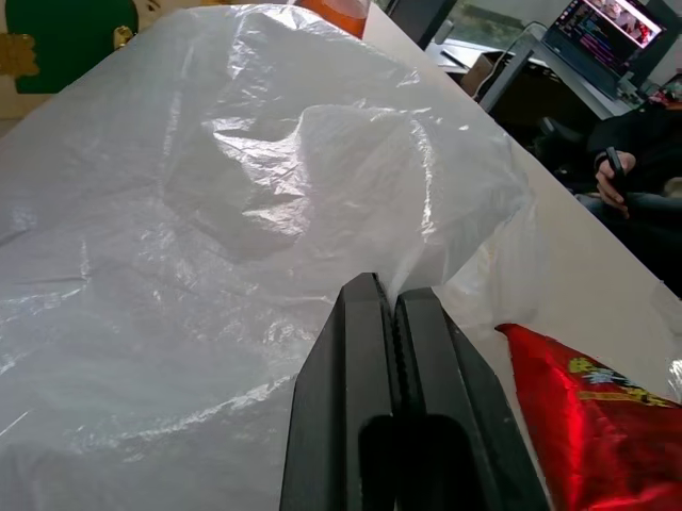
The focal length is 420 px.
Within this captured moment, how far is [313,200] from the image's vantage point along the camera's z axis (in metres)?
0.133

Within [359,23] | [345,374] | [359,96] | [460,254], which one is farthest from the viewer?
[359,23]

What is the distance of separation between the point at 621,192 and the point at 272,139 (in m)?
0.996

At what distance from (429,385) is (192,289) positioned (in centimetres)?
8.6

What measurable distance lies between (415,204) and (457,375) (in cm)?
5.4

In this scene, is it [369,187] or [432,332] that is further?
[369,187]

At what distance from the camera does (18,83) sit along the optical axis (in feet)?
0.618

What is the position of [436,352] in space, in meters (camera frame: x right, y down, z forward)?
(0.015, 0.015, 0.068)

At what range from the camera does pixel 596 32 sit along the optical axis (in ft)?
4.214

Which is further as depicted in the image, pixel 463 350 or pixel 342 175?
pixel 342 175

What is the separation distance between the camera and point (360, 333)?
7.0cm

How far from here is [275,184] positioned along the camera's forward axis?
13.7 centimetres

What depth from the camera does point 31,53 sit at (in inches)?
7.40

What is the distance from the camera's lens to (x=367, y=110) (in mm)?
131

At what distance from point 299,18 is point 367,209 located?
92mm

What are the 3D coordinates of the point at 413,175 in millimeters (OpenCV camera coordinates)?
(20, -22, 115)

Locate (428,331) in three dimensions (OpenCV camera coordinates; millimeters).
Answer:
(15, 13, 71)

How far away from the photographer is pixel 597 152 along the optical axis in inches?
38.70

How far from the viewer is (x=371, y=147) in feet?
0.415

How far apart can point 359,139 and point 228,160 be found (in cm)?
4.6

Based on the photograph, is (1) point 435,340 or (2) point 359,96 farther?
(2) point 359,96

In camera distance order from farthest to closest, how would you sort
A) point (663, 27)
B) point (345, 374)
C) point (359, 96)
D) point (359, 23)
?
point (663, 27) → point (359, 23) → point (359, 96) → point (345, 374)
